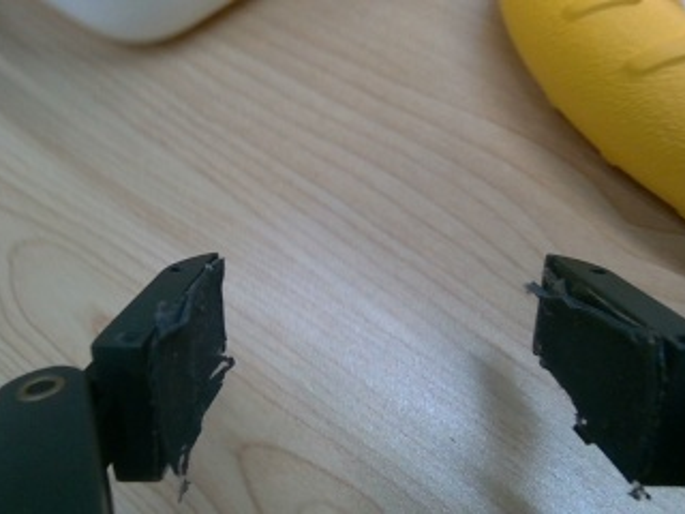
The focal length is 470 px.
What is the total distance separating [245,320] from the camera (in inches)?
5.11

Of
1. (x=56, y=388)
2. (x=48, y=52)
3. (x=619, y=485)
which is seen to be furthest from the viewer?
(x=48, y=52)

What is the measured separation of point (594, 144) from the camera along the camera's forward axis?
14.5 cm

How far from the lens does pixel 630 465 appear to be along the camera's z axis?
7.0 centimetres

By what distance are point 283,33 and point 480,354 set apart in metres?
0.154

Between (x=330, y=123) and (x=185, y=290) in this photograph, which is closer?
(x=185, y=290)

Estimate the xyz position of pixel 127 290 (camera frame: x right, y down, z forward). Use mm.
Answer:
(-63, 10, 136)

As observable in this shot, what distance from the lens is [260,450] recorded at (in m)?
0.112

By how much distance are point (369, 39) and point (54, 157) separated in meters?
0.129

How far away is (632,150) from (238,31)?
0.517ft

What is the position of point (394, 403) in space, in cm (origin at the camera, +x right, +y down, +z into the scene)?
(1.3, 3.7, 11.7)

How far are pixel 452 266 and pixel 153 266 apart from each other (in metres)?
0.089

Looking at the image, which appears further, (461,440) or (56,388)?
(461,440)

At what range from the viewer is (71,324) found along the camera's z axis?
0.430ft

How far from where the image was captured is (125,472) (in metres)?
0.067

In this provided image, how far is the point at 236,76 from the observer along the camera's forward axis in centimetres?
18.3

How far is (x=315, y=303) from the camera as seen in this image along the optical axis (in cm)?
13.2
